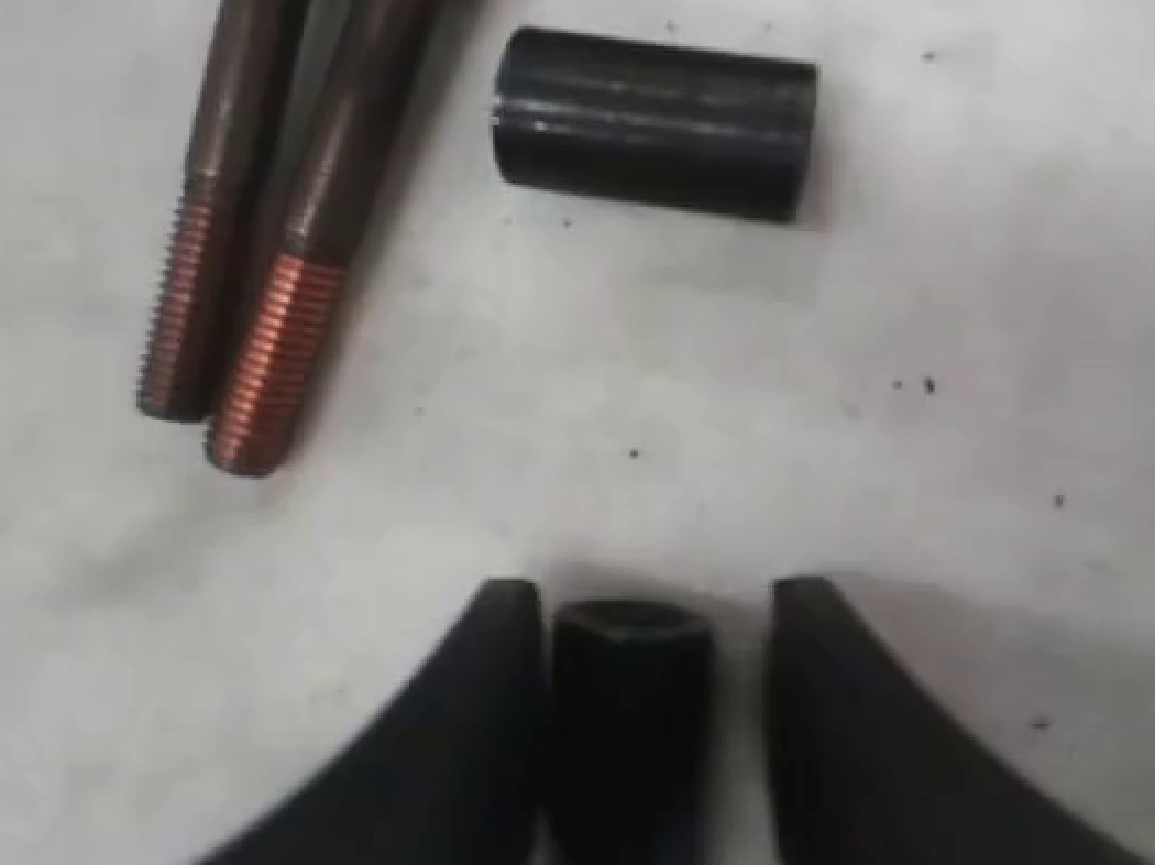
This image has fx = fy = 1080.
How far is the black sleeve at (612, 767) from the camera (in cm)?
11.4
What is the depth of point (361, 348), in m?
0.14
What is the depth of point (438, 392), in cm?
13.4
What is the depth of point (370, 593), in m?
0.13
